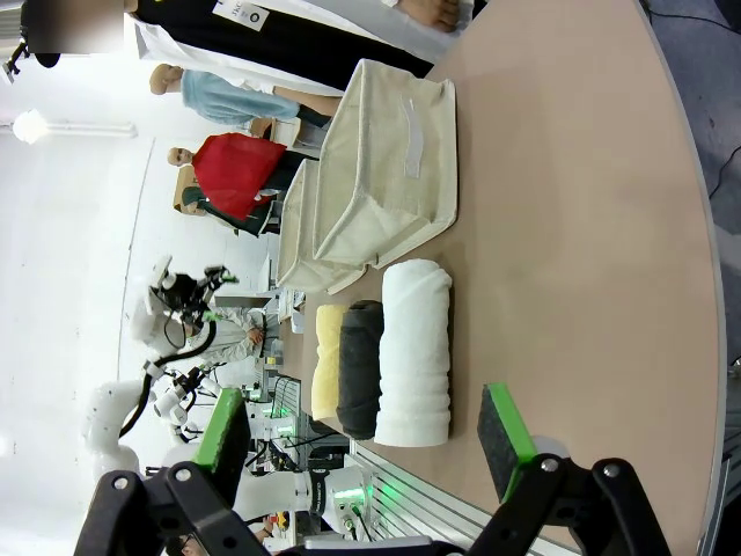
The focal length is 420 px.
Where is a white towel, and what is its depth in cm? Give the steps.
Location: (415, 355)
Opposite edges: (411, 446), (421, 260)
Apparent span = sqrt((421 - 411)^2 + (446 - 260)^2) = 186 px
Physical span: about 20.4 cm
Distance = focal length * physical span / apparent span = 420 * 20.4 / 186 = 46.1 cm
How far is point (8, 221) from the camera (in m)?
3.423
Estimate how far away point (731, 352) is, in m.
0.777
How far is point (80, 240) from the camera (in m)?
3.846
